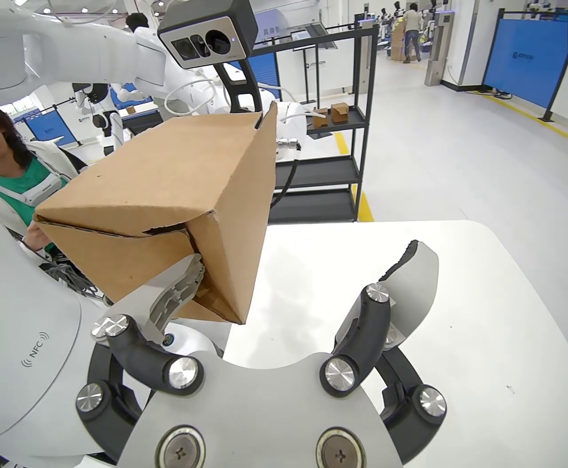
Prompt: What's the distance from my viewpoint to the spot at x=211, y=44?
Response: Around 0.15 meters.

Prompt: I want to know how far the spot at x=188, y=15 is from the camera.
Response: I'd estimate 0.14 meters.

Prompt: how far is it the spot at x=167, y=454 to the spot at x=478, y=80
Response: Just about 4.91 meters.

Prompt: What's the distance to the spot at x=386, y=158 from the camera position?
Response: Maybe 2.02 meters.

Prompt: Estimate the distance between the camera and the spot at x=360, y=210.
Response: It's about 1.59 meters away.

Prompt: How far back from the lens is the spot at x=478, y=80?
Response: About 2.79 meters.

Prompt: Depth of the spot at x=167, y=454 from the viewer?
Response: That's 0.05 meters.

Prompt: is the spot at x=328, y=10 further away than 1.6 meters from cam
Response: yes

